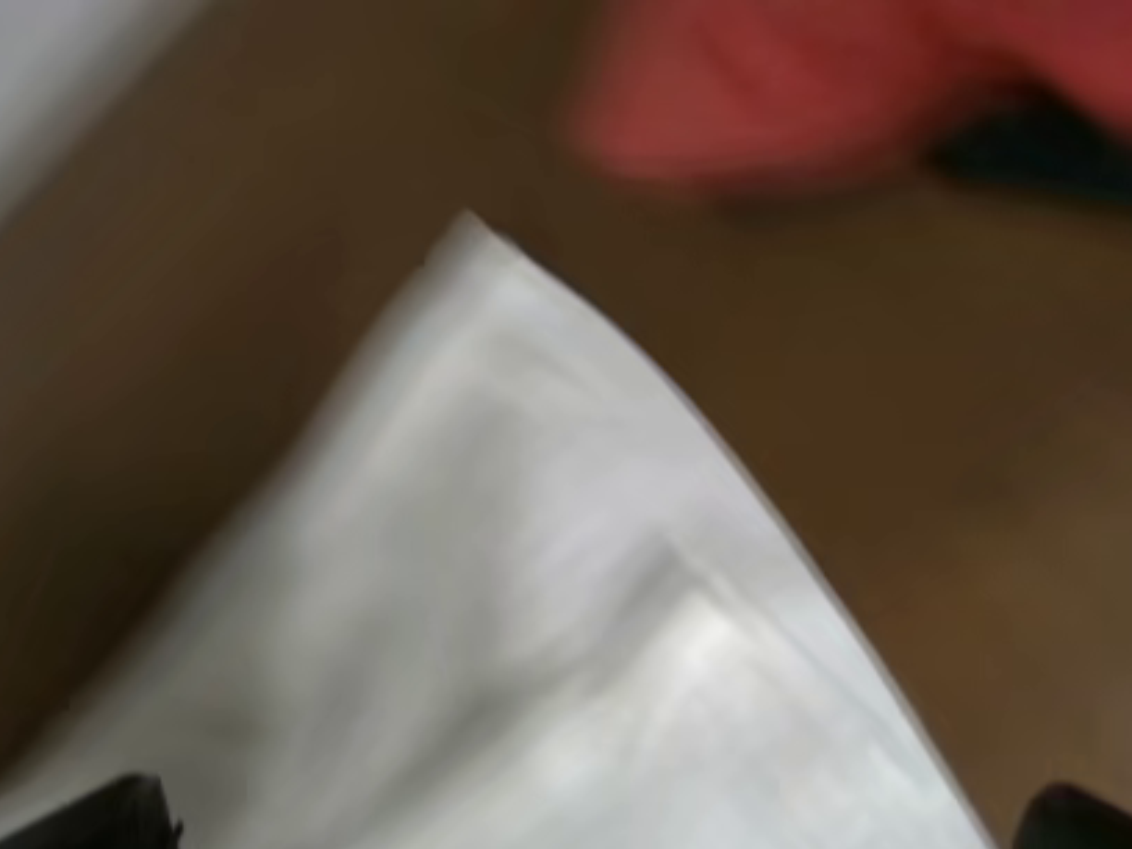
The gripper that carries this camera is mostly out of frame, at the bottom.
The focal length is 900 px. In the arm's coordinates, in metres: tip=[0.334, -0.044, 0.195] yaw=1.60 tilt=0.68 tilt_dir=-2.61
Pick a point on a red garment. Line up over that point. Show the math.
Red garment: at (764, 95)
Going straight down, the gripper lands at: (826, 702)
Offset right in the picture ~ -0.012 m
Offset up in the picture ~ 0.197 m
Picture right, in the arm's axes = (cos(yaw), sin(yaw)) = (cos(1.60), sin(1.60)) = (-0.029, 1.000)
Picture up, in the arm's axes = (-sin(yaw), cos(yaw)) = (-1.000, -0.029)
Move = offset right * picture right + offset up * picture up = -0.012 * (-0.029, 1.000) + 0.197 * (-1.000, -0.029) = (-0.197, -0.018) m
Goal = tip + move = (0.334, -0.044) + (-0.197, -0.018) = (0.137, -0.062) m
Distance to move = sqrt((-0.197)**2 + (-0.018)**2) = 0.198 m
Already lined up (within 0.02 m)? 0.198 >= 0.02, so no
